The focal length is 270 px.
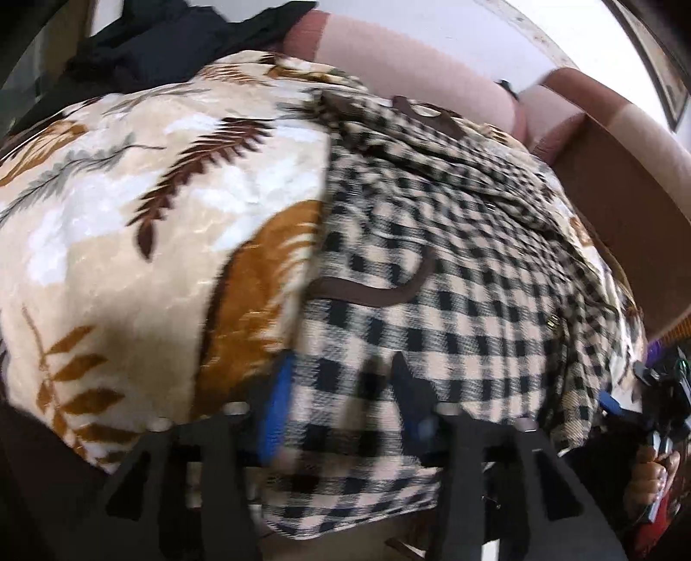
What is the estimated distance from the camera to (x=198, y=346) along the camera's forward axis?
10.9cm

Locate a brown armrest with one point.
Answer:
[626, 194]

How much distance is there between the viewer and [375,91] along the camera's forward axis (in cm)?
55.4

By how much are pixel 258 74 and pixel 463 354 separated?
569 millimetres

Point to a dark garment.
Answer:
(172, 39)

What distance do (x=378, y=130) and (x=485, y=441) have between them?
0.966 feet

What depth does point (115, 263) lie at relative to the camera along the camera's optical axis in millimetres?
106

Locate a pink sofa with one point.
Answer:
(432, 56)

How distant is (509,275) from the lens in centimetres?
21.4

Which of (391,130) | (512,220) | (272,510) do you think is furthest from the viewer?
(512,220)

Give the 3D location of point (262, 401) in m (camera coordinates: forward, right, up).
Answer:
(0.080, -0.027, -0.038)

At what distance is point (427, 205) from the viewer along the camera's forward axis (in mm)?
227

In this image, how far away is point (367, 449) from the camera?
111mm

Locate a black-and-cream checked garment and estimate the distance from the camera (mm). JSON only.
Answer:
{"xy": [432, 268], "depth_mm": 180}

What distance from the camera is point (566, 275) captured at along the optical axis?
0.29 m

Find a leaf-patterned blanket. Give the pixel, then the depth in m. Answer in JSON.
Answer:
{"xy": [129, 207], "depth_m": 0.128}

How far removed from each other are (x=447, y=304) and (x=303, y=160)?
17.7 centimetres

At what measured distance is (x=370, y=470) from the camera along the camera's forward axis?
0.11 m

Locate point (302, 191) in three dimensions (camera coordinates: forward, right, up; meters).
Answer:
(0.192, -0.032, 0.074)

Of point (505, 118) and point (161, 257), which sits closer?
point (161, 257)

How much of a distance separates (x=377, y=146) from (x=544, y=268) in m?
0.25

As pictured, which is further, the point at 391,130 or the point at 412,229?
the point at 391,130
